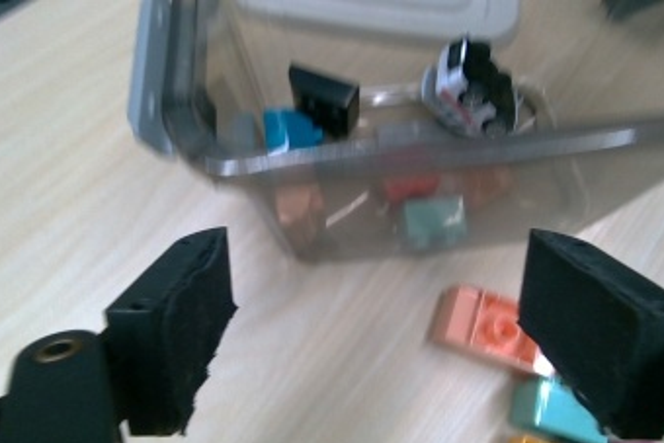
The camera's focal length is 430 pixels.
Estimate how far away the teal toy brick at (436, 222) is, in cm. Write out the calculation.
Physical span ≈ 3.1 cm
Edge pixels: (402, 225), (465, 220)
Span in pixels = √((465 - 402)² + (225 - 220)²) = 63 px
Depth = focal length · physical span / span in pixels = 430 · 3.1 / 63 = 21.2 cm
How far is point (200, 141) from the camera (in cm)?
13.5
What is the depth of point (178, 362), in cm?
7.2
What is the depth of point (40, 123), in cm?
30.5
